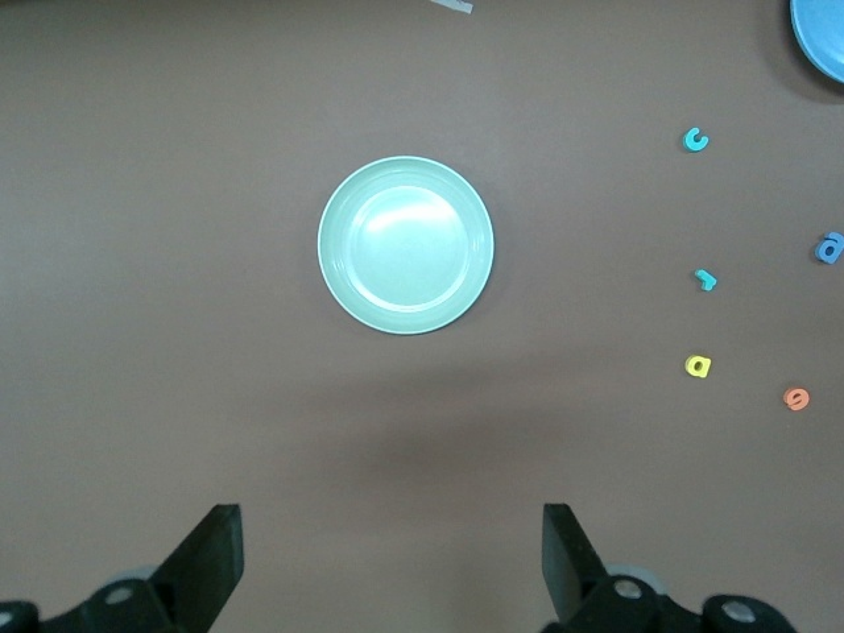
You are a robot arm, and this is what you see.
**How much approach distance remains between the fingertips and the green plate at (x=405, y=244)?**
0.432 metres.

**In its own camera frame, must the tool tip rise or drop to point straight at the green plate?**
Up.

